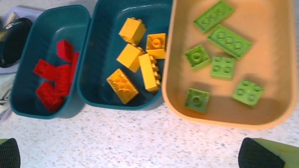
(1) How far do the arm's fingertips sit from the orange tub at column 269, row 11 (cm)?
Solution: The gap is 37.8 cm.
